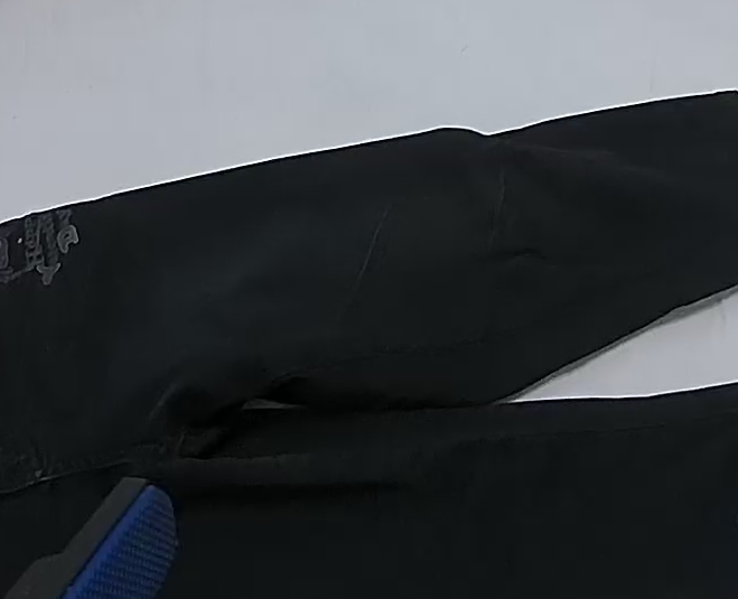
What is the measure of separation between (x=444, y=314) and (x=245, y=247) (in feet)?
0.405

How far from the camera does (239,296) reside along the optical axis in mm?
367

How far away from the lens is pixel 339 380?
0.325m

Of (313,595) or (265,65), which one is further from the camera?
(265,65)

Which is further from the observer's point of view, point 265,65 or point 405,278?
point 265,65

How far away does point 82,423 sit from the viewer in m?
0.322

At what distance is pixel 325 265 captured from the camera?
0.379 metres

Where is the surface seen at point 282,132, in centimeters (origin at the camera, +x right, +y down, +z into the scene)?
(-6.7, -12.5, 50.9)

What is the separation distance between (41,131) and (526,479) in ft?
1.621

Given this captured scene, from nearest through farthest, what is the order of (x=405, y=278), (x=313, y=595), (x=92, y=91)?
(x=313, y=595)
(x=405, y=278)
(x=92, y=91)

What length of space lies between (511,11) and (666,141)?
262 millimetres

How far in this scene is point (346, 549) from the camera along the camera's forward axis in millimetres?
277

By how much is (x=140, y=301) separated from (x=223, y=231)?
0.069 meters

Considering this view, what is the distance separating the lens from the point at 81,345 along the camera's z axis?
35.5 centimetres

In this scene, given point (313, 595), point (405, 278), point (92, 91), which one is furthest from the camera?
point (92, 91)

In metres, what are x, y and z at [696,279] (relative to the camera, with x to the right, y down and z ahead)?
(0.188, -0.011, 0.365)

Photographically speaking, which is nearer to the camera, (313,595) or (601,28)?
(313,595)

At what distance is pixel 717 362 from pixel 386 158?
9.51 inches

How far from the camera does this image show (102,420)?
32.2 cm

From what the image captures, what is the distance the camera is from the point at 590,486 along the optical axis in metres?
0.287

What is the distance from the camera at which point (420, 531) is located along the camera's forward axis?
0.919ft

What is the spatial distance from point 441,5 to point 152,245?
0.411m

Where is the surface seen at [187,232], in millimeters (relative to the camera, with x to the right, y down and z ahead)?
(-111, -40, 408)
